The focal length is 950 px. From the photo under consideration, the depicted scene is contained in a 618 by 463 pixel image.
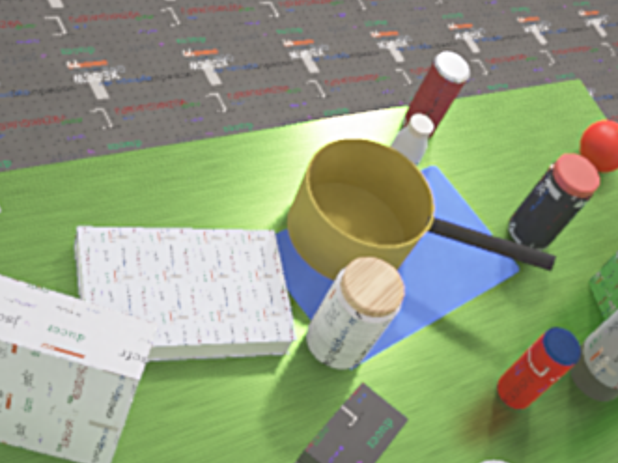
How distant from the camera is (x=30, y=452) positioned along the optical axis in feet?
3.269

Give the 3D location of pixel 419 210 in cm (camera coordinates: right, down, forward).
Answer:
(14.6, -2.9, 125.6)

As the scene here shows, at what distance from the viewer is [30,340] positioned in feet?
2.748

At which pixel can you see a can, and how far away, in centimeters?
[437,90], 133.2 centimeters

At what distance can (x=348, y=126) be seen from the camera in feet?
4.549

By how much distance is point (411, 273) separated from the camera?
126.7 cm

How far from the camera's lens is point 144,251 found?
1.127 metres

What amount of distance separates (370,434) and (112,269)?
1.174 feet

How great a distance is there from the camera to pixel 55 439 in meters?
0.968

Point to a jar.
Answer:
(355, 312)

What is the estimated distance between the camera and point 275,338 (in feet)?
3.636

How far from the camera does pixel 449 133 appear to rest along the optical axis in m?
1.443

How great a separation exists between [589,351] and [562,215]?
0.642 feet

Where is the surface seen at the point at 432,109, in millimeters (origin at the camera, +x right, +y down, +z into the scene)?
(176, -175, 1360)

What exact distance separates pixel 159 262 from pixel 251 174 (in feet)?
0.705
